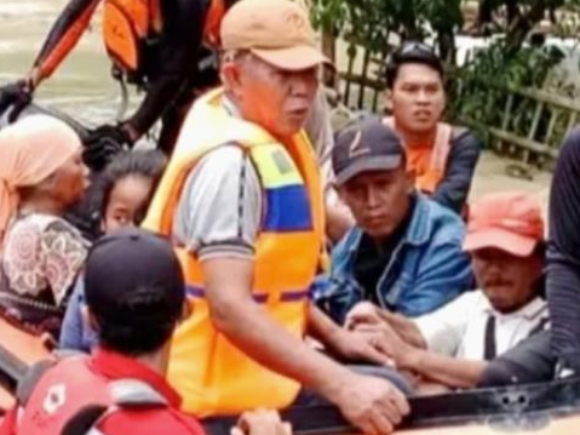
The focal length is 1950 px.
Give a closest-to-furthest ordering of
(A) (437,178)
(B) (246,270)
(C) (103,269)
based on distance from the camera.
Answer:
(C) (103,269) < (B) (246,270) < (A) (437,178)

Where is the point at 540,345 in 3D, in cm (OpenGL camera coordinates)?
(53, -27, -411)

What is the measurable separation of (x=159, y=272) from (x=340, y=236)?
2.22m

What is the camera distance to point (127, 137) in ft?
18.2

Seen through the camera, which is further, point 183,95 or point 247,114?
point 183,95

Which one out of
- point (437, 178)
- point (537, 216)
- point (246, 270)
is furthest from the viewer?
point (437, 178)

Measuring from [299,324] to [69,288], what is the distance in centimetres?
129

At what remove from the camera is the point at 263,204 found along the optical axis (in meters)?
3.47

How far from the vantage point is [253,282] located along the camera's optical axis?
349 centimetres

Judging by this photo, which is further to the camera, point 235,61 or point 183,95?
point 183,95

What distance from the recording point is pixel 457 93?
9.34m

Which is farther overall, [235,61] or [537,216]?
[537,216]

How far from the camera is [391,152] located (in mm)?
4400

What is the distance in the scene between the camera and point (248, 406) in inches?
143

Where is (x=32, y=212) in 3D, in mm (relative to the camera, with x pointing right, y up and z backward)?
(-647, 12, -4891)

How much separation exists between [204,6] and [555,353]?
1988 mm

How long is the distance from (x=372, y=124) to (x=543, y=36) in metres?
4.93

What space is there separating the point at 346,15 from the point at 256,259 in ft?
19.7

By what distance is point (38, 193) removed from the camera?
4906mm

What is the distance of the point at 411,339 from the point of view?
420cm

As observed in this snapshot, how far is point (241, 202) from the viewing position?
3.42 metres

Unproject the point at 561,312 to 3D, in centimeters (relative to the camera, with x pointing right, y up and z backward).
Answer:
(55, -19, -400)

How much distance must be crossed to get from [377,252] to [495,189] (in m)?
4.09
